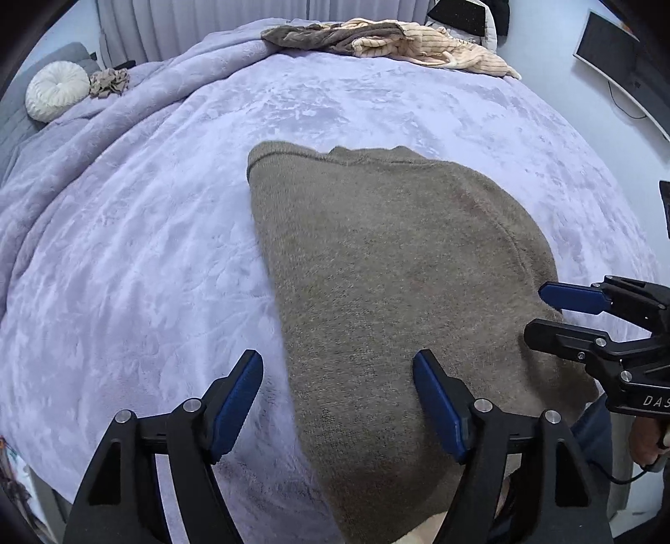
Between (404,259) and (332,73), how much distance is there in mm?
468

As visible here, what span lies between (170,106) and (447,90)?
1.804 ft

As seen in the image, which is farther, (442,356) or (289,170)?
(289,170)

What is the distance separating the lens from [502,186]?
0.797 feet

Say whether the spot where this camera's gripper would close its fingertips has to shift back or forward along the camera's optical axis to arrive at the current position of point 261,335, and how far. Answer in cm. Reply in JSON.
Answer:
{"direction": "forward", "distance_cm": 2.9}

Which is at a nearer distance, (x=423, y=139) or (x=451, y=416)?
(x=451, y=416)

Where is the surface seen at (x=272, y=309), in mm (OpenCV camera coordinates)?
(-43, 16, 168)

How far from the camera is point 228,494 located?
0.114 metres

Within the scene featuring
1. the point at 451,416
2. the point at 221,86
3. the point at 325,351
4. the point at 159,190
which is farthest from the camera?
the point at 221,86

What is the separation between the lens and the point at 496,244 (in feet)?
0.490

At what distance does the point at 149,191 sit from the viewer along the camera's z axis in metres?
0.229

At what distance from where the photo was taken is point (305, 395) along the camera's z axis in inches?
3.95

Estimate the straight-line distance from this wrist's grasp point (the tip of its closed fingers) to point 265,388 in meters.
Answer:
0.054

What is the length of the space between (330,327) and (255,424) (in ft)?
0.272

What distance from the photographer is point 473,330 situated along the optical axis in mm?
127

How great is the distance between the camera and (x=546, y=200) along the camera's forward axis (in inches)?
9.43

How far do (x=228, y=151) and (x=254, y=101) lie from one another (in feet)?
0.482

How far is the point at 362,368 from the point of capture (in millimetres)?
106

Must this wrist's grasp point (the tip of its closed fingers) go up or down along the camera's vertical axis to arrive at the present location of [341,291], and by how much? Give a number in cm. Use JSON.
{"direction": "up", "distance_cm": 3.2}

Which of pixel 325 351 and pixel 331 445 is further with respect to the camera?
pixel 325 351

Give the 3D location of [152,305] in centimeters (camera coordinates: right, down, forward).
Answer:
(-14.4, 1.6, 16.5)

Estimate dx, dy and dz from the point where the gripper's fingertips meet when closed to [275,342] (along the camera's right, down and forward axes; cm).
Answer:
(-3.9, 0.1, 2.7)

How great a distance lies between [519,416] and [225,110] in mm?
472

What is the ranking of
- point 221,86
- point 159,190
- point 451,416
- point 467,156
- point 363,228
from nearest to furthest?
point 451,416 → point 363,228 → point 159,190 → point 467,156 → point 221,86

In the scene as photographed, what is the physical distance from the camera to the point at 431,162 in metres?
0.202

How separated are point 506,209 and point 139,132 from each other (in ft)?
1.751

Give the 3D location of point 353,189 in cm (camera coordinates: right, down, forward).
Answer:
(1.1, -6.7, 17.3)
